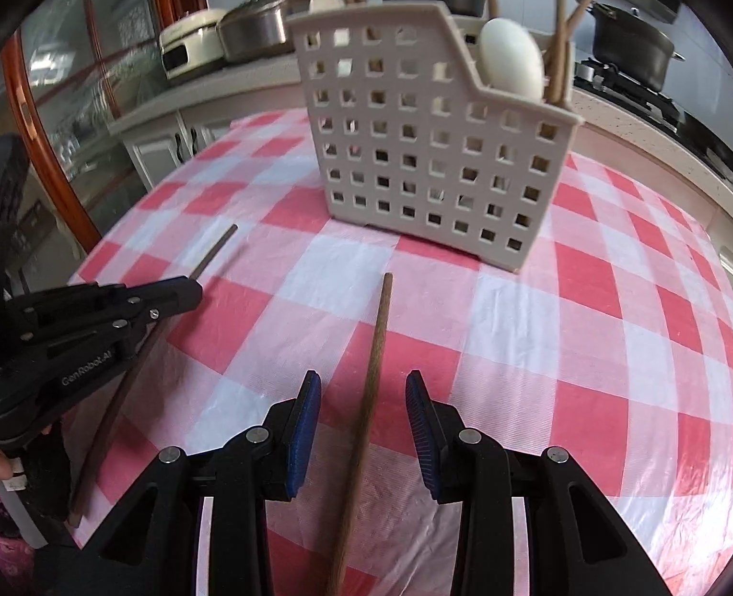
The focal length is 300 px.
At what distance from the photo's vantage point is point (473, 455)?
0.066m

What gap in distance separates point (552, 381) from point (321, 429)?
11.9cm

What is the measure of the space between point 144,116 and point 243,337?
793 millimetres

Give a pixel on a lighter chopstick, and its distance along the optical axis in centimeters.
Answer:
[367,399], 13.2 centimeters

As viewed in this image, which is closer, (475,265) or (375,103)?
(375,103)

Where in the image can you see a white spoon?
(511, 63)

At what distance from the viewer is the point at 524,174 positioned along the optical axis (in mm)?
122

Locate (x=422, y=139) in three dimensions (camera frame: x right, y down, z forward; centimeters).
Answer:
(2.9, -8.1, 13.5)

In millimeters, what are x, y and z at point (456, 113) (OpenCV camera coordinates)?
(42, -87, 115)

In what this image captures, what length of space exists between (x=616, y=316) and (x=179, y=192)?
0.438 m

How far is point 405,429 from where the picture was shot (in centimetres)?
12.2

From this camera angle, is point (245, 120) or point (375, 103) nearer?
point (375, 103)

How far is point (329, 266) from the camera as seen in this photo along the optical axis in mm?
186

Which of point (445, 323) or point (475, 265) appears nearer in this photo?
point (445, 323)

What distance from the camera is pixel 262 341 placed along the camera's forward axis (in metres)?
0.155

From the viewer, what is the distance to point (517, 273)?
0.174 metres

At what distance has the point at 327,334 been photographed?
156 millimetres

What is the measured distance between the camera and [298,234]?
8.21 inches

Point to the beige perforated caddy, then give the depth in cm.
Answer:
(432,149), 13.7 cm

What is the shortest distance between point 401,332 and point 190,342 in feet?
0.416
